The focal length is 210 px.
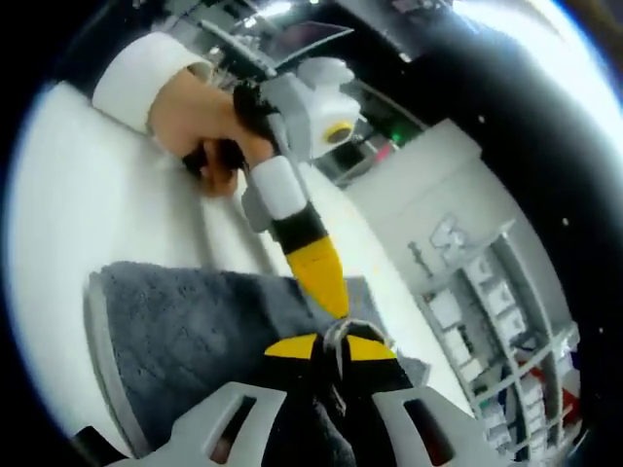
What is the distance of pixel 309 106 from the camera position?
117 millimetres

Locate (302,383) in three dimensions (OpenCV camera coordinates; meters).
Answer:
(-0.008, 0.053, 0.063)

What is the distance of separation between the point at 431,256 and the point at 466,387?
5.605ft

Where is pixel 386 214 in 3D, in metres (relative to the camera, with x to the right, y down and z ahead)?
(0.826, -0.350, 2.623)

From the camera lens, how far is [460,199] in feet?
7.187

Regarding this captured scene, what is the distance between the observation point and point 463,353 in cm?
165.1

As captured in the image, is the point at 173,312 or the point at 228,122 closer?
the point at 173,312

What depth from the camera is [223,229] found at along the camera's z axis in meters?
0.166

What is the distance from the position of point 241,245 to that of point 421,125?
150.27 inches

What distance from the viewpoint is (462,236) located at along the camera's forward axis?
2.141 metres

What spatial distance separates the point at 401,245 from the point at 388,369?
2.603 metres

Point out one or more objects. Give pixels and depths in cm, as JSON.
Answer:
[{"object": "grey towel", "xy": [185, 331], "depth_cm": 7.8}]

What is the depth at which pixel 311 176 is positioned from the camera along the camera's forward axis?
64.1 centimetres

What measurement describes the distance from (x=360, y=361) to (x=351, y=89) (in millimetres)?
4961

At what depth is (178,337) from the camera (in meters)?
0.073

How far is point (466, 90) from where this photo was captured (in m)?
1.602

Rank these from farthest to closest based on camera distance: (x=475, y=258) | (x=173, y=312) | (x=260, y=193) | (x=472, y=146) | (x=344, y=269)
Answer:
(x=472, y=146), (x=475, y=258), (x=344, y=269), (x=260, y=193), (x=173, y=312)

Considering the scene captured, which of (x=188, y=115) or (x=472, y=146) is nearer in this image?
(x=188, y=115)
